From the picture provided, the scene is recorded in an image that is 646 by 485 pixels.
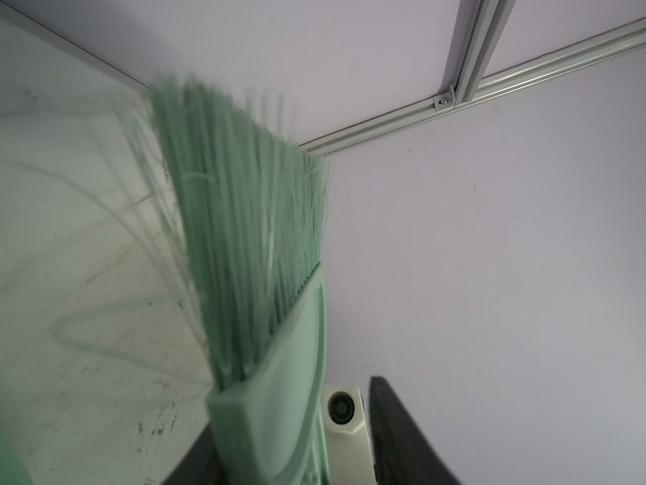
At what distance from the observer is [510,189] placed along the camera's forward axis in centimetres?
50.9

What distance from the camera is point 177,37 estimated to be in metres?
0.276

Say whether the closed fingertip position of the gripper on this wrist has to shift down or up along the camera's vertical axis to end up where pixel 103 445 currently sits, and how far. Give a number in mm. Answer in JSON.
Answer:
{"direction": "down", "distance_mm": 94}

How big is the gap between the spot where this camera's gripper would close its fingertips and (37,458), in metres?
0.208

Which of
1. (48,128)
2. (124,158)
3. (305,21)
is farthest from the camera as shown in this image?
(305,21)

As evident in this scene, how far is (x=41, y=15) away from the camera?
0.727 feet

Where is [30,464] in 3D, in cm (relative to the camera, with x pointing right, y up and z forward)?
(-18.3, -13.0, 16.5)

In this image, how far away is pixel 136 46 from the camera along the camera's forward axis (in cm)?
27.3

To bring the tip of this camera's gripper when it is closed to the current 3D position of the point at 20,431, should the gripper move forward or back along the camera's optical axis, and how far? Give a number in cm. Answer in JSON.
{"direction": "forward", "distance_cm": 6.8}

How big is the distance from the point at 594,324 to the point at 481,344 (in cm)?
17.4

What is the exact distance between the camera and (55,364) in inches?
7.28

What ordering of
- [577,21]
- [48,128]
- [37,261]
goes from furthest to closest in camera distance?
[577,21] → [48,128] → [37,261]

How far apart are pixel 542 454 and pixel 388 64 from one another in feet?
2.188

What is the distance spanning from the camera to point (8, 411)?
6.29 inches

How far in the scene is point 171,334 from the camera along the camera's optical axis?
27.6 cm

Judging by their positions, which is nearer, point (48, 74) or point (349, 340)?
point (48, 74)

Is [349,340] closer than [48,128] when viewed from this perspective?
No

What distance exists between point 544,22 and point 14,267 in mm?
635

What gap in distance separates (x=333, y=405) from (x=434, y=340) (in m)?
0.390

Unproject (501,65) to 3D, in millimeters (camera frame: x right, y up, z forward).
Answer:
(303, 282, 472)

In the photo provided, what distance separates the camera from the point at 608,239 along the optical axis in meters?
0.468

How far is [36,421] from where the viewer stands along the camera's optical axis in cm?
17.0

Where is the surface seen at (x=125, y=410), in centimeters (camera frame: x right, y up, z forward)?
(-16.4, -13.0, 22.2)

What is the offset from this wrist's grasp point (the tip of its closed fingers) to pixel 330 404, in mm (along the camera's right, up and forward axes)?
(10, -75, 133)

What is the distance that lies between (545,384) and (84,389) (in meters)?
0.654

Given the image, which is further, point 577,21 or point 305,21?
point 577,21

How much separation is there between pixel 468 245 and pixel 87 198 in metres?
0.569
